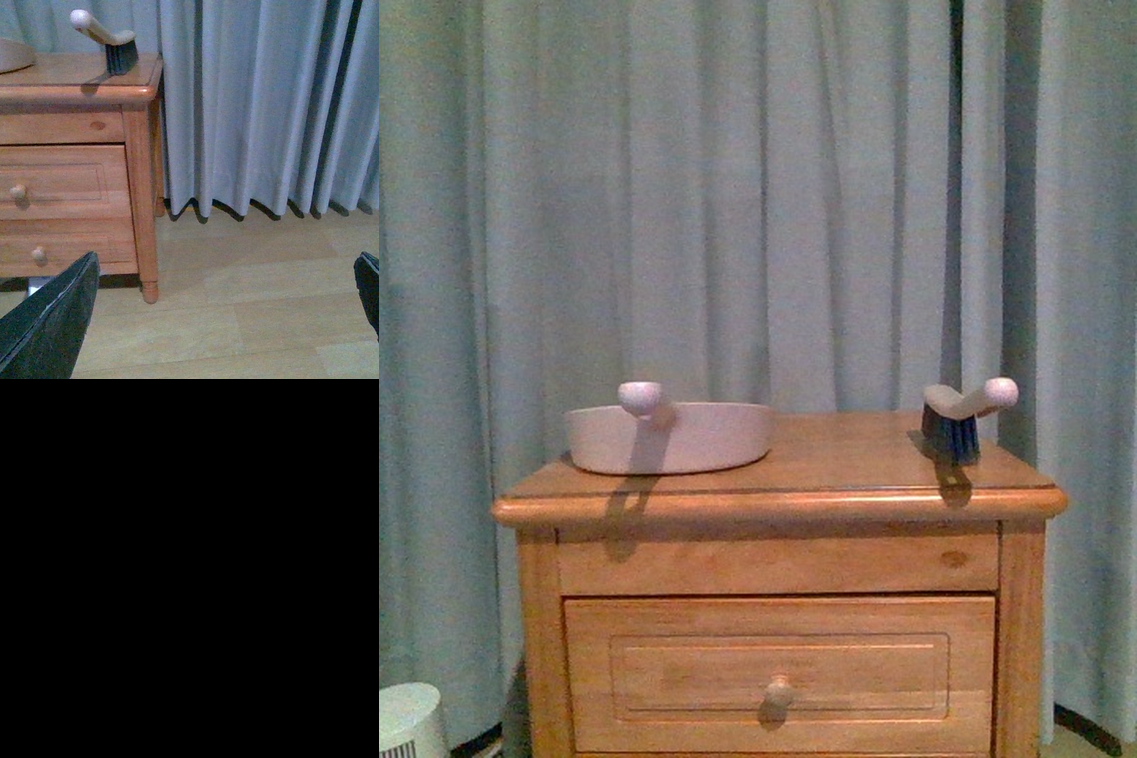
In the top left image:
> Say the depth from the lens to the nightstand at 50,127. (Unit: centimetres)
50.9
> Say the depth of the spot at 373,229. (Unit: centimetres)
101.2
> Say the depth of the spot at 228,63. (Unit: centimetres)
78.5
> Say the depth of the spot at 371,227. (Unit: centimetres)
101.5
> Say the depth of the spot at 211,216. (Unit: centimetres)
108.4
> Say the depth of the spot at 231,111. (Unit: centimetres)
84.8
